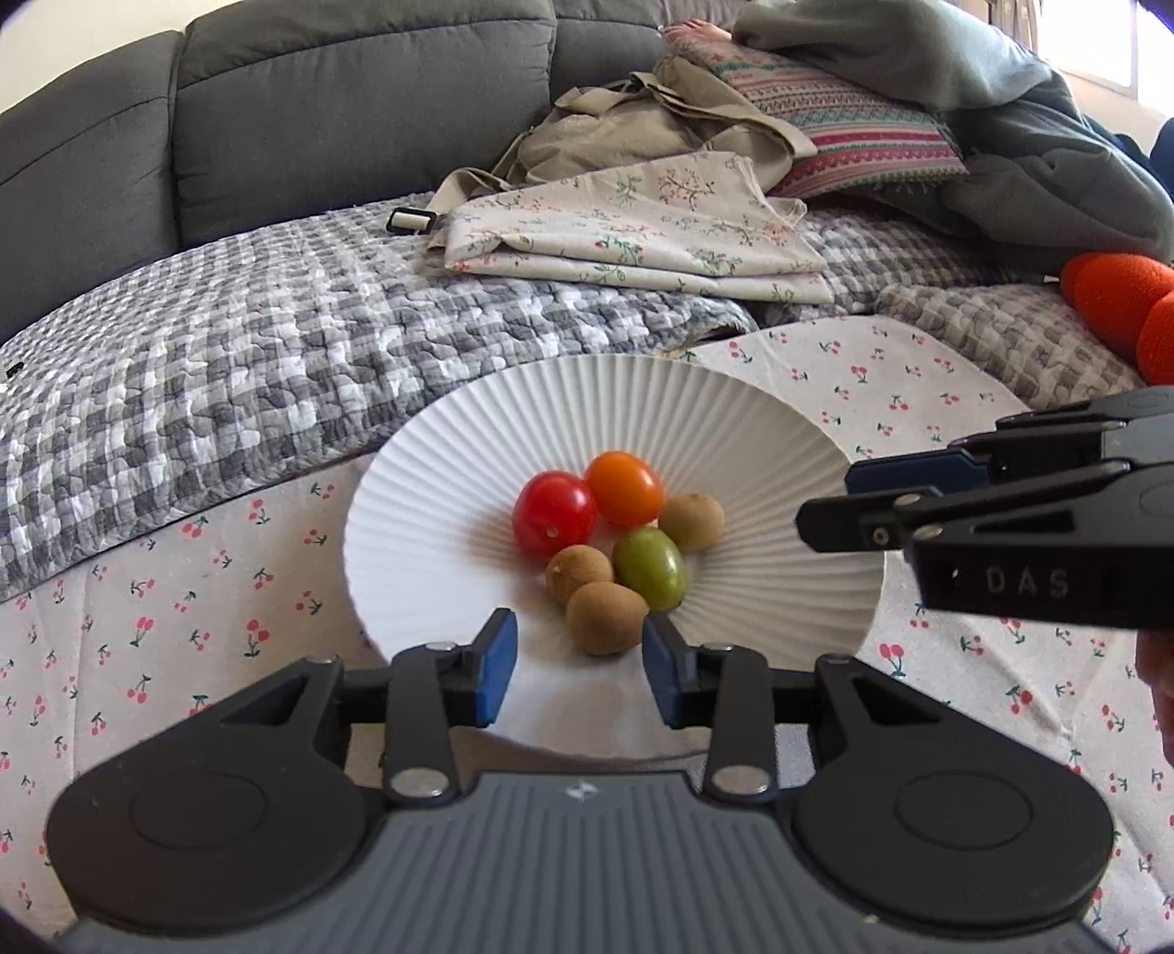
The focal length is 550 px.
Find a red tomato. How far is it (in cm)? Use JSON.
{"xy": [555, 514], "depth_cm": 21.2}
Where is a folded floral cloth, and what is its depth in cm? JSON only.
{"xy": [624, 221], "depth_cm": 44.0}
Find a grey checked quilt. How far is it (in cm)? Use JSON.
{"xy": [221, 368], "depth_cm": 26.8}
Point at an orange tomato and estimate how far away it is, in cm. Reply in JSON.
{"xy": [624, 489], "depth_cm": 22.9}
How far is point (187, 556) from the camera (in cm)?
23.3
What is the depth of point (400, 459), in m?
0.23
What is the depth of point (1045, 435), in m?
0.13
